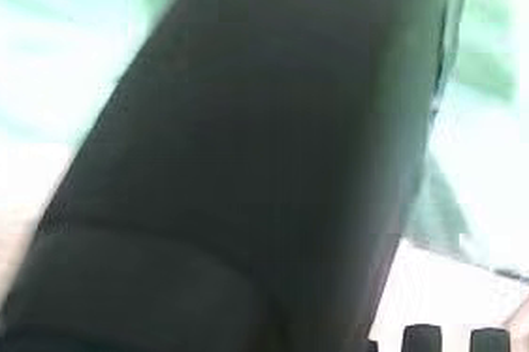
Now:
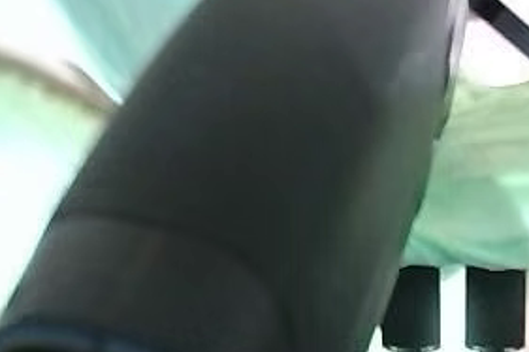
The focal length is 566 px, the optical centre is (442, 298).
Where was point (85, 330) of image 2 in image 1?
on the gripper
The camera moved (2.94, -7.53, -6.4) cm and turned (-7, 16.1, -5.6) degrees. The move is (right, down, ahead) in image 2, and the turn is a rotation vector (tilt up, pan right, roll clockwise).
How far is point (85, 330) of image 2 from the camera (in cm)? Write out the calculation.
In image 1: it moves with the camera, so can't triangulate
Estimated depth: about 4.7 cm
